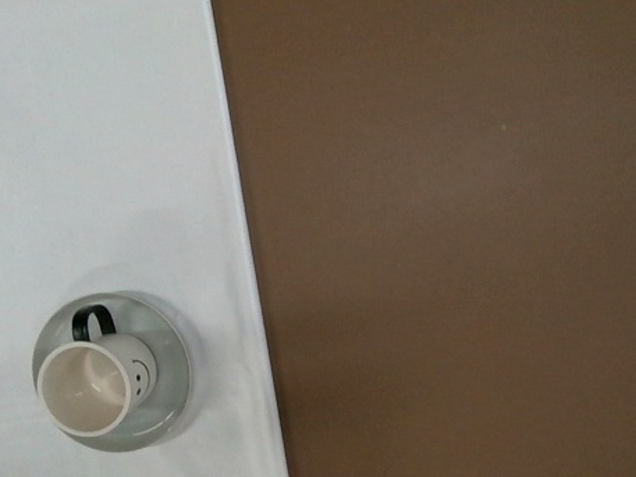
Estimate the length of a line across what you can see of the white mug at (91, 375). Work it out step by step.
True span ≈ 11.3 cm
Edges: (52, 417), (130, 335)
Span in the image = √((130 − 52)² + (417 − 335)²) = 113 px
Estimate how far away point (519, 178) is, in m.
0.566
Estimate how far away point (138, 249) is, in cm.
60.3
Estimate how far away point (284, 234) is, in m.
0.591
